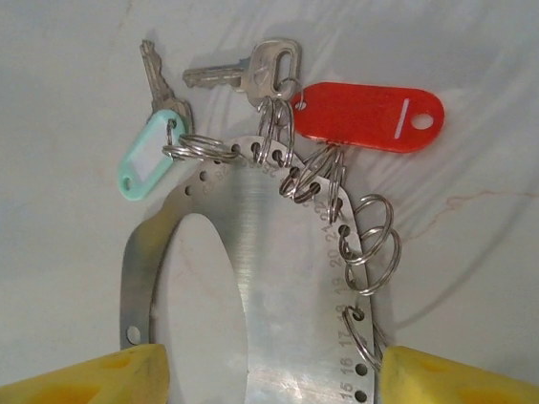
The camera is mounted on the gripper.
In the wrist camera view, aligning the jaws with the teal-tag key near column 149, row 153 takes a move of 5.7 centimetres to the left and 2.6 centimetres up.
Aiming the tool tip at the red-tag key near column 372, row 116 without moving forward requires 3.0 centimetres to the right and 5.1 centimetres up.
The along-axis distance from the fingertips to the red-tag key near column 372, row 116 works out to 5.2 centimetres.
